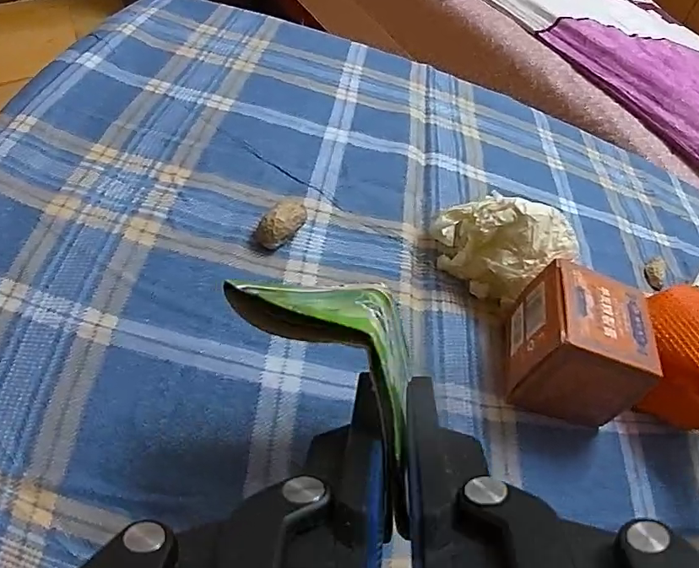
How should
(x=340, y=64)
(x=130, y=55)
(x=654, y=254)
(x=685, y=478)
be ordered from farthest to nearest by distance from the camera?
(x=340, y=64) → (x=654, y=254) → (x=130, y=55) → (x=685, y=478)

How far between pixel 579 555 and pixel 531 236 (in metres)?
0.160

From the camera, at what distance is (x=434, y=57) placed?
99.2cm

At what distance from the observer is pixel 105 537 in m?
0.125

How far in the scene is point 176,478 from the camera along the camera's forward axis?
0.469 ft

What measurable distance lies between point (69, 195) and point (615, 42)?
0.998m

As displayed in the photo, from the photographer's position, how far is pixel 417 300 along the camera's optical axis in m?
0.218

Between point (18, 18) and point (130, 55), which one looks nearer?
point (130, 55)

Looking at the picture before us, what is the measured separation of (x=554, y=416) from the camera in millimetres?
195

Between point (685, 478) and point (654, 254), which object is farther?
point (654, 254)

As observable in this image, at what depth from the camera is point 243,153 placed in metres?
0.245

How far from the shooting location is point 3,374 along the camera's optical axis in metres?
0.143

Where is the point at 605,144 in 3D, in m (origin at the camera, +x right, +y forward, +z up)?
(0.216, 0.391, 0.118)

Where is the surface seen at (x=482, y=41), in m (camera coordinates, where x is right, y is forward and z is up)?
(0.247, 0.890, 0.462)

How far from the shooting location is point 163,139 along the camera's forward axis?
235mm

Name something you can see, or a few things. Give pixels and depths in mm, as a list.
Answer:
- green packet (341, 310): 104 mm

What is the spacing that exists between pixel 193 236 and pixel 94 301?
0.050m

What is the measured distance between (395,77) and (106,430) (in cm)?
29.5
